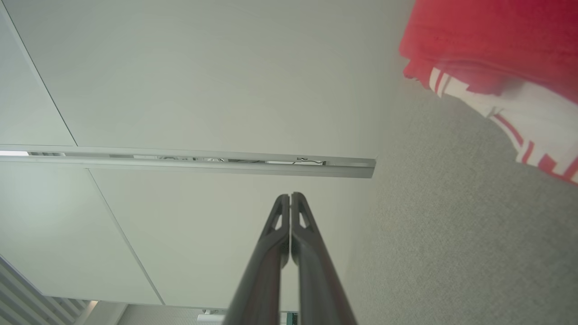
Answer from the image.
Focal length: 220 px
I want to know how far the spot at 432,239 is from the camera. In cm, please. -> 21.4 cm.
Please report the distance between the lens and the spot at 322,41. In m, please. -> 0.547 m.
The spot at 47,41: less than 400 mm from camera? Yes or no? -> No.
